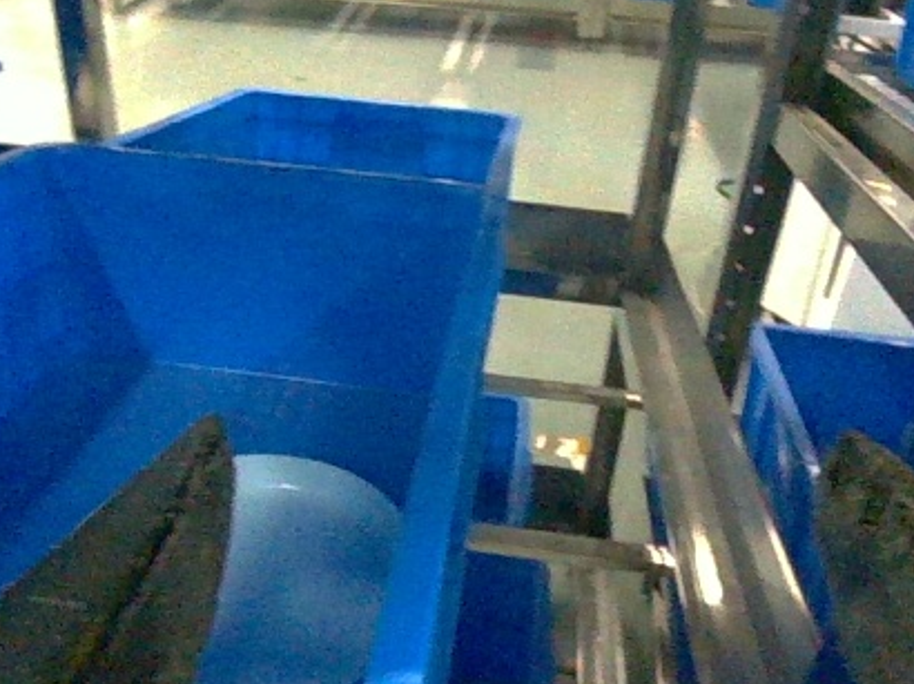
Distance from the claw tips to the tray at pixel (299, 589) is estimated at 40.4 centimetres.
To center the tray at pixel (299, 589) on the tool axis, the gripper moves 8.6 centimetres to the left and 31.7 centimetres down.
